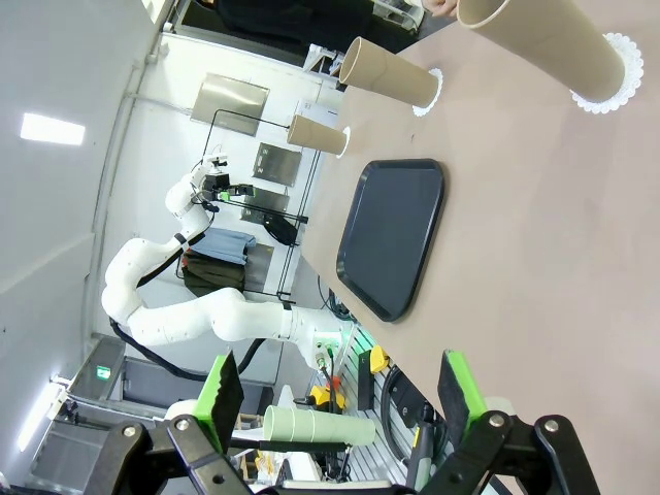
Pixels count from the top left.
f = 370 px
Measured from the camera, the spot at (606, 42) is 0.7 feet away.
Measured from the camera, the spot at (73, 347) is 11.7 feet away.
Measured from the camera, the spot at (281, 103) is 13.7 feet away.
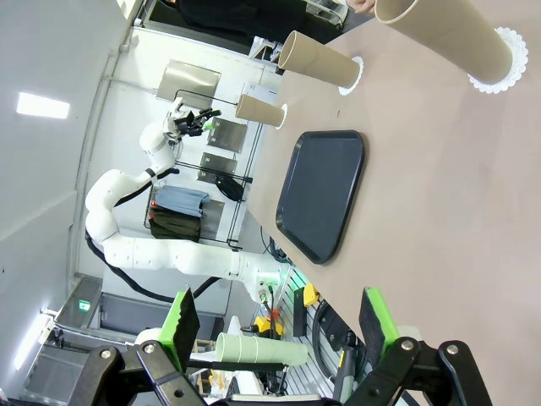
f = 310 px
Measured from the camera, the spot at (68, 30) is 7.5 feet away.
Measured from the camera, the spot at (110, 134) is 12.8 feet away.
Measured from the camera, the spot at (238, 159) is 14.5 feet away.
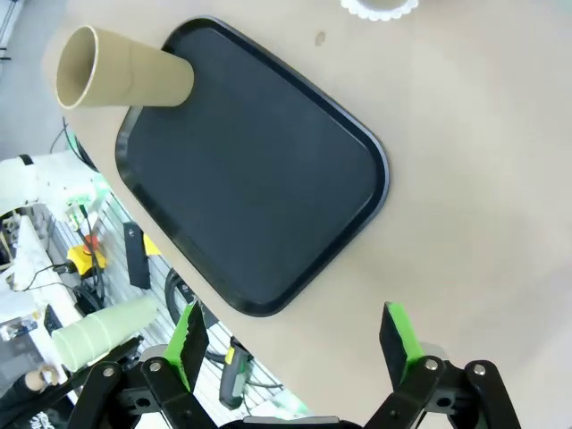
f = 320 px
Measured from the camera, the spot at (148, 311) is 2.2 feet away.
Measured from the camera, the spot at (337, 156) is 1.0 feet away.
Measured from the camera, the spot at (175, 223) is 1.4 feet away.
